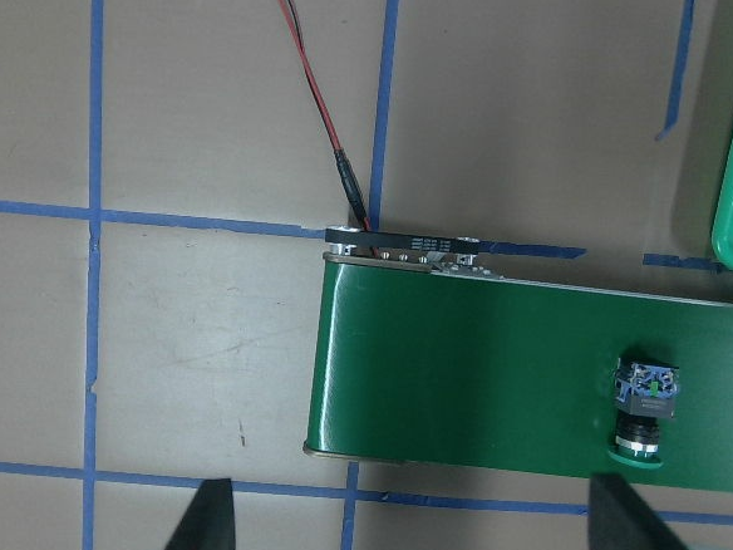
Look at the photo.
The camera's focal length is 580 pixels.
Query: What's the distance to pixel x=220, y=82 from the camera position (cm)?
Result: 49 cm.
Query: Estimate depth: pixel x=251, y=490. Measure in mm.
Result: 534 mm.
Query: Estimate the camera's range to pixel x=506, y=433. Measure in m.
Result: 0.45 m.
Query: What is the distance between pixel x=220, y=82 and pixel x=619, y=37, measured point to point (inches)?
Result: 13 in.
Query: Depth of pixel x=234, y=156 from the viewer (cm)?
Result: 49 cm.
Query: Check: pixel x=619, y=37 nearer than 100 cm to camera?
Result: Yes.
